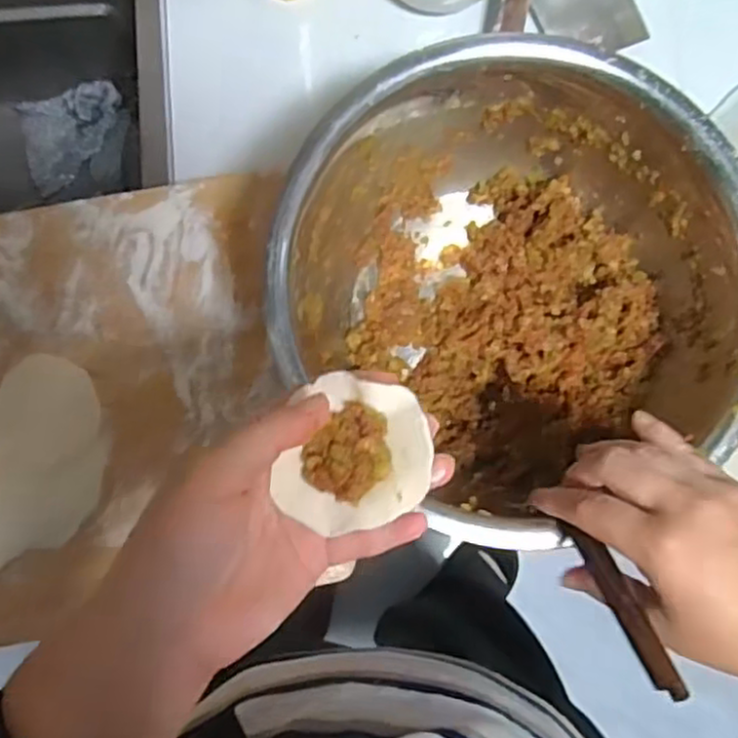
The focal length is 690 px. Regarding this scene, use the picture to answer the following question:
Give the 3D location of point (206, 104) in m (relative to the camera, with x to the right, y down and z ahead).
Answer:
(-0.132, -0.214, 0.558)

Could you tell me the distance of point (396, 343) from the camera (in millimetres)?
498

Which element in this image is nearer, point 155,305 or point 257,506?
point 257,506

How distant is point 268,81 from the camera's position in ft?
1.99

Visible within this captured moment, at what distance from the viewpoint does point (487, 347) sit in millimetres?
487

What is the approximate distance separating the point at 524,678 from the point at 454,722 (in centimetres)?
25.7

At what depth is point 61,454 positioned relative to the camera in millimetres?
477

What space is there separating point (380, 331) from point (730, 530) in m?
0.26

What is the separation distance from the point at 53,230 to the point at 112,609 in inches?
12.92

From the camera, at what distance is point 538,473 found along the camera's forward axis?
1.470ft

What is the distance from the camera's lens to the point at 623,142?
44.5cm

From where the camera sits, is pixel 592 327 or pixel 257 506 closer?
pixel 257 506

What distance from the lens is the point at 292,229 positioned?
39.2cm

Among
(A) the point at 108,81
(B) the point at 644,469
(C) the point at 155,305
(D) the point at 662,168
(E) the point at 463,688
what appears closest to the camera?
(B) the point at 644,469

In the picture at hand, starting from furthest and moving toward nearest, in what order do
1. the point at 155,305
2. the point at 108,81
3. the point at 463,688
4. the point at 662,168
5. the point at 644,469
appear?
the point at 108,81, the point at 155,305, the point at 662,168, the point at 463,688, the point at 644,469

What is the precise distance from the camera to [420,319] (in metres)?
0.50

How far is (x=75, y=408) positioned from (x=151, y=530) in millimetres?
253

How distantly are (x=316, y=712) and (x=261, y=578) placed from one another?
11.6 centimetres

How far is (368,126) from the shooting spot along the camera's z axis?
0.41 m

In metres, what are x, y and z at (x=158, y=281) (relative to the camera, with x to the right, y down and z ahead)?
(-0.148, -0.062, 0.489)

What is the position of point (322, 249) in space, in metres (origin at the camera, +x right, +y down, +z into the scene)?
(-0.031, -0.079, 0.455)

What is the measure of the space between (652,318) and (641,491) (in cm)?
19.6

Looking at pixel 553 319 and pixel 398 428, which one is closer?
pixel 398 428
